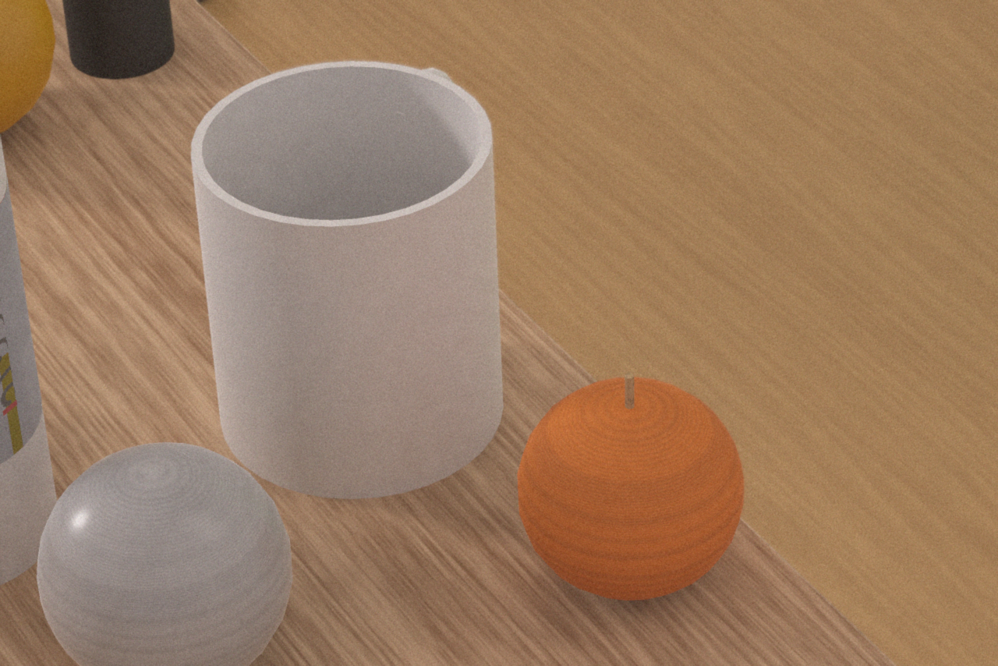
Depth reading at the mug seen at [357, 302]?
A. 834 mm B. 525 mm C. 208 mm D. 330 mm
A
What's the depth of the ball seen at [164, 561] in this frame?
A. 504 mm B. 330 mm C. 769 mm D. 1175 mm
C
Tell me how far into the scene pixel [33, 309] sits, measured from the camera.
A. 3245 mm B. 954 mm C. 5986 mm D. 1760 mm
B
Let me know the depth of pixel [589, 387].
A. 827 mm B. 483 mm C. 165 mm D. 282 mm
A
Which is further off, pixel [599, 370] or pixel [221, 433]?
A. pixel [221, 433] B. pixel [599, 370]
B
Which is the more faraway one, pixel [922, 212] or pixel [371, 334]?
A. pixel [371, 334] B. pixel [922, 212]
B
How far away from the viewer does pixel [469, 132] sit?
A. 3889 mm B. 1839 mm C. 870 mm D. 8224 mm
C
